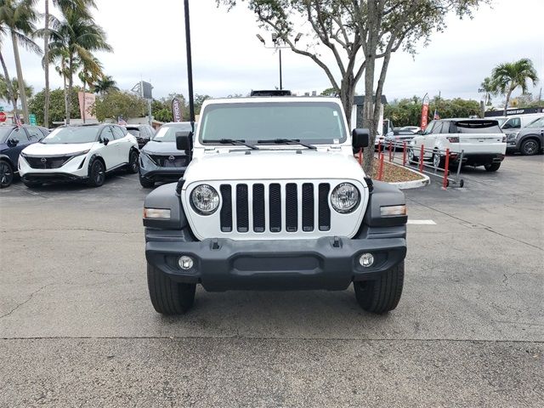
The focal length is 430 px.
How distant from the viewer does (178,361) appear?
3.11 m

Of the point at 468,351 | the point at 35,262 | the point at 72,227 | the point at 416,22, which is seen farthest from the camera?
the point at 416,22

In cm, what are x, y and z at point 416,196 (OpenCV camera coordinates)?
(336, -17, 998)

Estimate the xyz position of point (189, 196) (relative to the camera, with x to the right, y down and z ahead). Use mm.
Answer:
(-613, -54, 3221)

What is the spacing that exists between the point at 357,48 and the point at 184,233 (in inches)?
610

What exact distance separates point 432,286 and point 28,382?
3.67 m

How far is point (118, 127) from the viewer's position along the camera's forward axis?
13156mm

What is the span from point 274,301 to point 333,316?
62 centimetres

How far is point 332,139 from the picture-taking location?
445cm

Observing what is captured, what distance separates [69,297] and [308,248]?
2.64 m

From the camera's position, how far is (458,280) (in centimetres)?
465

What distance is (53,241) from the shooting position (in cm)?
628

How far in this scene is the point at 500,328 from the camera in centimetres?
357

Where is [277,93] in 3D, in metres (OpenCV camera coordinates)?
(0.08, -1.58, 6.15)

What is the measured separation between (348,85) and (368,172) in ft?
23.3

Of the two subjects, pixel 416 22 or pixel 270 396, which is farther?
pixel 416 22

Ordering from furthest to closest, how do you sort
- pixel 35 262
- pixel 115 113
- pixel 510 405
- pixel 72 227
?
pixel 115 113 > pixel 72 227 > pixel 35 262 > pixel 510 405

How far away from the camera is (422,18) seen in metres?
15.0

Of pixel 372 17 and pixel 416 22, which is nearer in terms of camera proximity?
pixel 372 17

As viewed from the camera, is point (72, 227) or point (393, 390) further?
point (72, 227)

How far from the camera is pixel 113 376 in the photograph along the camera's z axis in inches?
115

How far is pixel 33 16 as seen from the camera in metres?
24.9

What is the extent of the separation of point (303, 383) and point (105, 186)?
10.1 m
